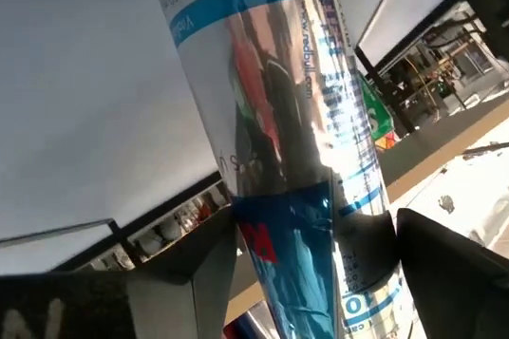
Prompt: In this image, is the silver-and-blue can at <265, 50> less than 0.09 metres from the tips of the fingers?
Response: Yes.

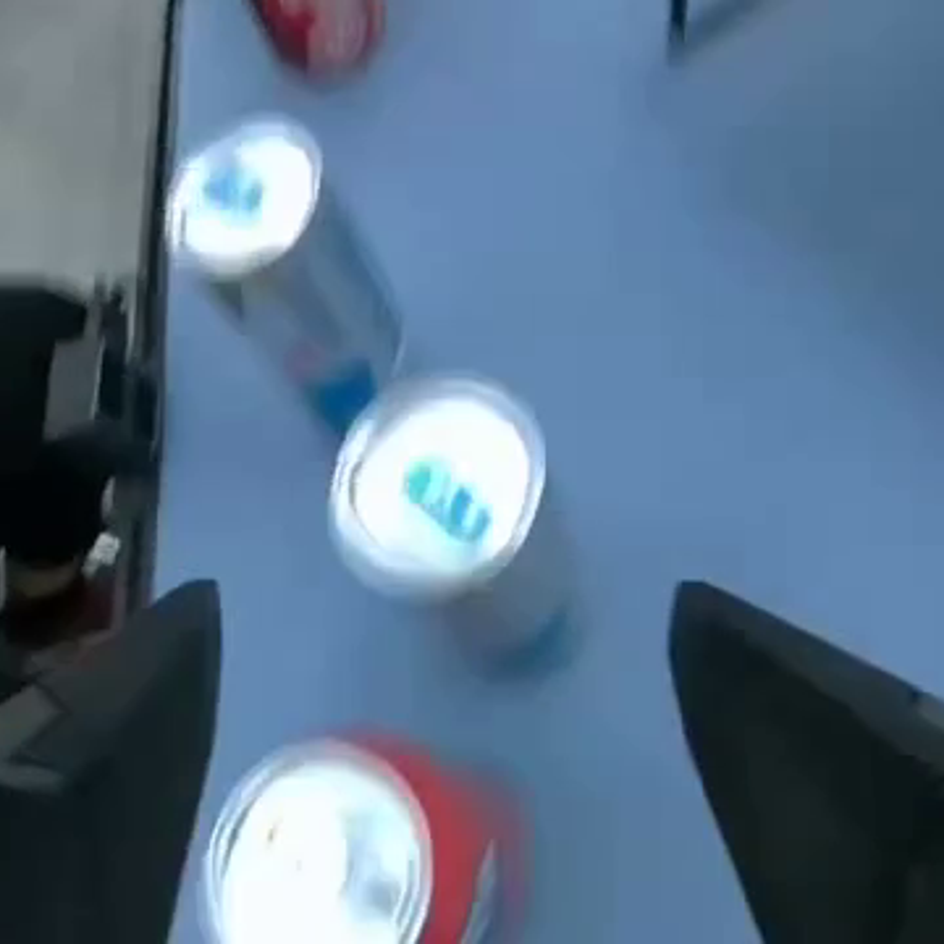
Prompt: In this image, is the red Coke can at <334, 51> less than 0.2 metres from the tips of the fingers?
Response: No.

